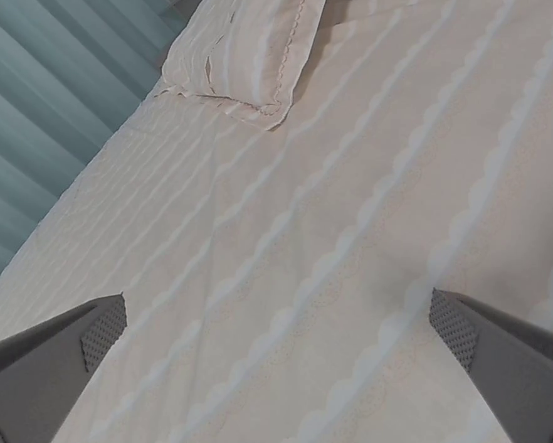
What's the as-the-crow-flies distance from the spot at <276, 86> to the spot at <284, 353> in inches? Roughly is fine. 14
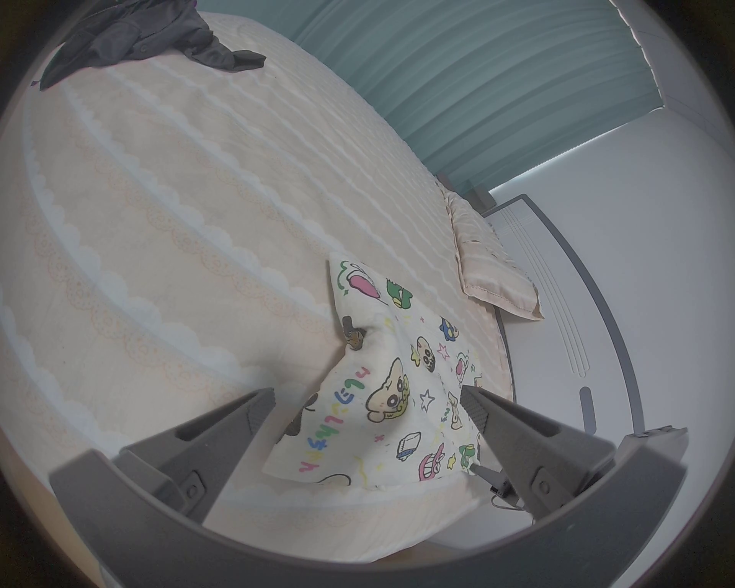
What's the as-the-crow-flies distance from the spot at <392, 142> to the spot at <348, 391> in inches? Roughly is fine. 35
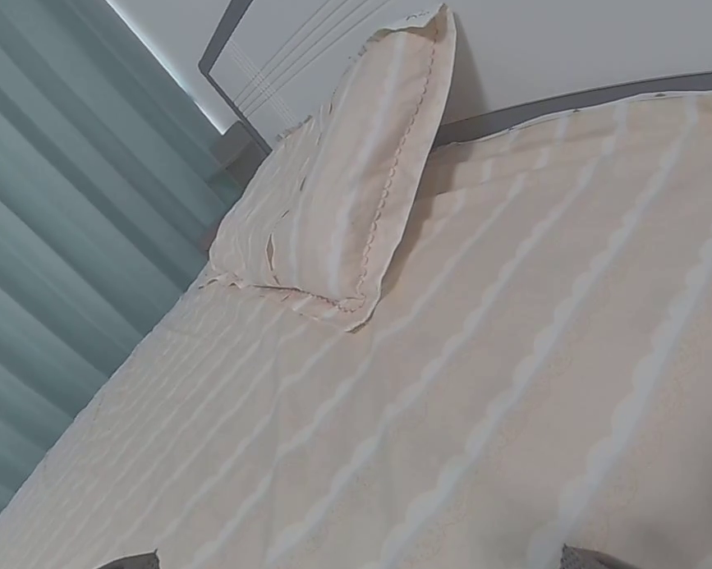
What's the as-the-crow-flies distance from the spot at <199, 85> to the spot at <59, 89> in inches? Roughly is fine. 19
